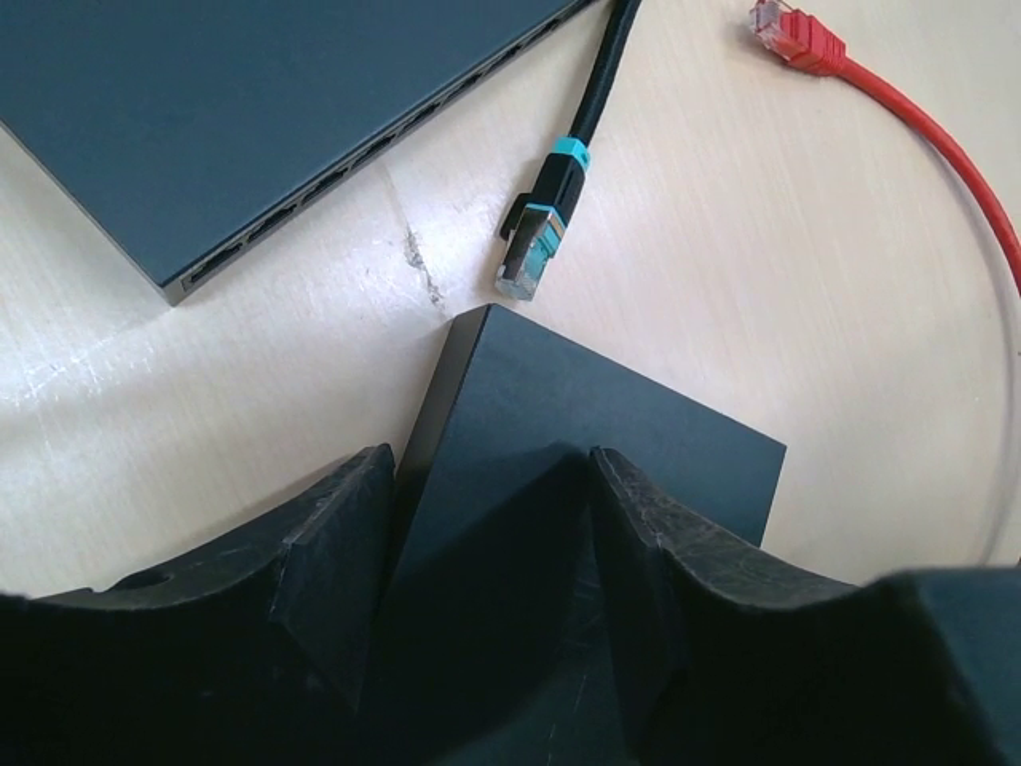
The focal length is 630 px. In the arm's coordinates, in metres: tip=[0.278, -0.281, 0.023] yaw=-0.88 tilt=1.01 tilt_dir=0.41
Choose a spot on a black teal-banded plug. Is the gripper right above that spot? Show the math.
Black teal-banded plug: at (540, 240)
Where the gripper would land: (490, 460)
Offset right in the picture: about 0.013 m
Offset up in the picture: about 0.055 m
Picture right, in the arm's axes = (cos(yaw), sin(yaw)) = (cos(-0.88), sin(-0.88)) = (0.637, -0.771)
Picture up, in the arm's axes = (-sin(yaw), cos(yaw)) = (0.771, 0.637)
Move = offset right * picture right + offset up * picture up = 0.013 * (0.637, -0.771) + 0.055 * (0.771, 0.637) = (0.051, 0.025) m
Target = tip + move = (0.278, -0.281) + (0.051, 0.025) = (0.329, -0.256) m
Length of the move = sqrt(0.051^2 + 0.025^2) = 0.057 m
Lined up (within 0.02 m)? 0.057 >= 0.02, so no
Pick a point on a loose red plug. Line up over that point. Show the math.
Loose red plug: at (792, 34)
Where the gripper would land: (490, 460)
Offset right in the picture: about 0.104 m
Offset up in the picture: about 0.134 m
Picture right, in the arm's axes = (cos(yaw), sin(yaw)) = (cos(-0.88), sin(-0.88)) = (0.637, -0.771)
Picture up, in the arm's axes = (-sin(yaw), cos(yaw)) = (0.771, 0.637)
Move = offset right * picture right + offset up * picture up = 0.104 * (0.637, -0.771) + 0.134 * (0.771, 0.637) = (0.170, 0.005) m
Target = tip + move = (0.278, -0.281) + (0.170, 0.005) = (0.448, -0.276) m
Length of the move = sqrt(0.170^2 + 0.005^2) = 0.170 m
Lined up before the move (within 0.02 m)? 0.170 >= 0.02, so no
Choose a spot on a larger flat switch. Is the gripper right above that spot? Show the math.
Larger flat switch: at (240, 114)
Where the gripper would land: (490, 460)
Offset right in the picture: about -0.057 m
Offset up in the picture: about 0.067 m
Picture right, in the arm's axes = (cos(yaw), sin(yaw)) = (cos(-0.88), sin(-0.88)) = (0.637, -0.771)
Picture up, in the arm's axes = (-sin(yaw), cos(yaw)) = (0.771, 0.637)
Move = offset right * picture right + offset up * picture up = -0.057 * (0.637, -0.771) + 0.067 * (0.771, 0.637) = (0.015, 0.087) m
Target = tip + move = (0.278, -0.281) + (0.015, 0.087) = (0.293, -0.194) m
Length of the move = sqrt(0.015^2 + 0.087^2) = 0.088 m
Lined up (within 0.02 m)? 0.088 >= 0.02, so no
